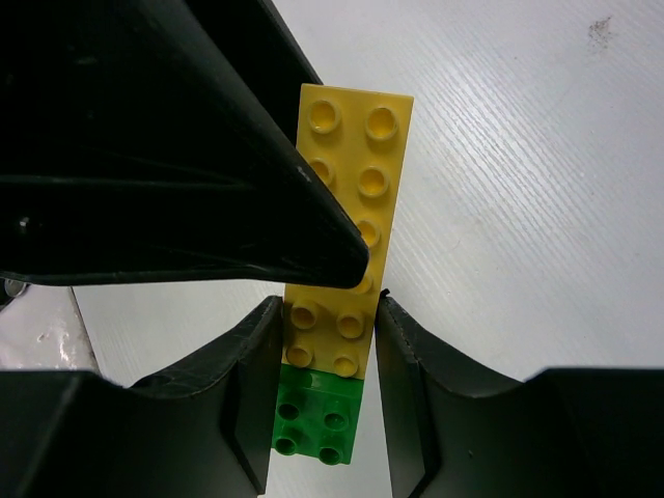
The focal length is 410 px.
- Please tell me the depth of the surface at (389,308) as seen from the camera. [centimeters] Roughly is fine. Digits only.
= 13
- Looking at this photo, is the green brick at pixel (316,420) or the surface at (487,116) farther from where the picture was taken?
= surface at (487,116)
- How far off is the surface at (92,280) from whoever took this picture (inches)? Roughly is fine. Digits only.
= 3
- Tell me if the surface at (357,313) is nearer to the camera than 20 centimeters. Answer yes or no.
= Yes.
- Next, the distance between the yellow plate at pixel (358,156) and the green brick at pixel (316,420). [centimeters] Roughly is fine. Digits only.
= 9
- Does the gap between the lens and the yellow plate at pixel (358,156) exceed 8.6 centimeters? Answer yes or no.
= Yes.
